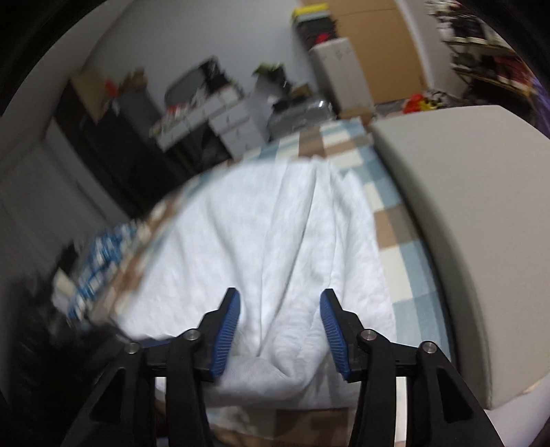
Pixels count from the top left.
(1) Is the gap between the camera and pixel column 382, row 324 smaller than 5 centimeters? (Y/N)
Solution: N
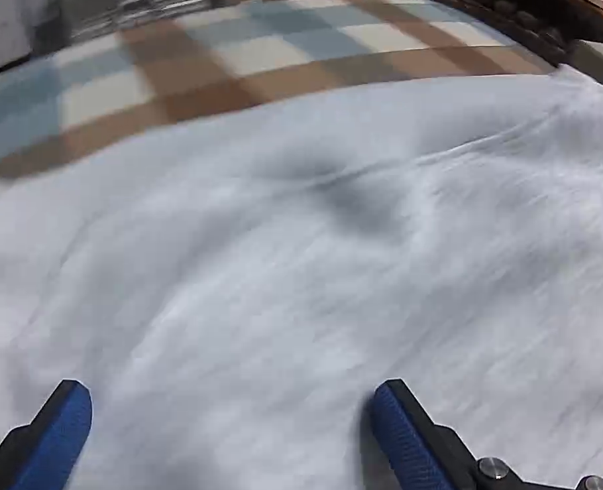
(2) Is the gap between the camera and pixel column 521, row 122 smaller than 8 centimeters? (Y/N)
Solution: N
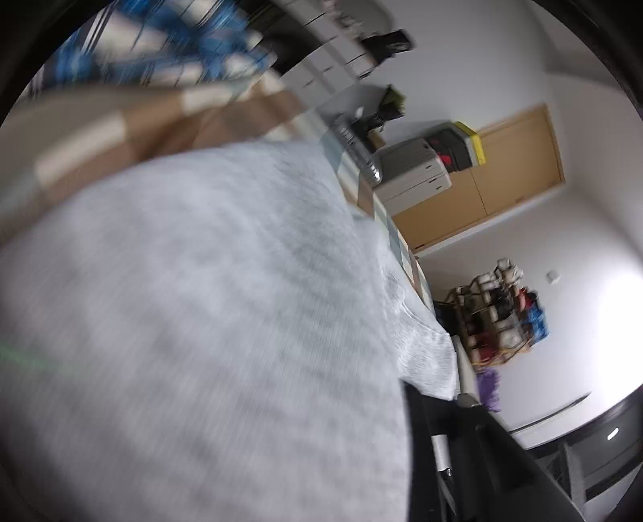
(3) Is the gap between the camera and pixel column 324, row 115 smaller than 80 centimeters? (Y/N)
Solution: N
